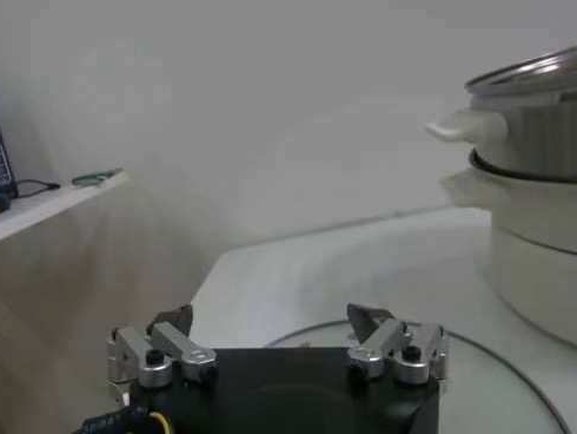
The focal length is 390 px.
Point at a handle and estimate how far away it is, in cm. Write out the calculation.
Pixel: (476, 126)
Edges: (426, 126), (506, 126)
Apparent size = 506 - 426 = 80 px
Real size ≈ 6.8 cm
Distance from the camera = focal length × real size / apparent size = 390 × 6.8 / 80 = 33.1 cm
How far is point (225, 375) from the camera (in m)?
0.163
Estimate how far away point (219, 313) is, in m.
0.542
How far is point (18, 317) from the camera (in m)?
1.001
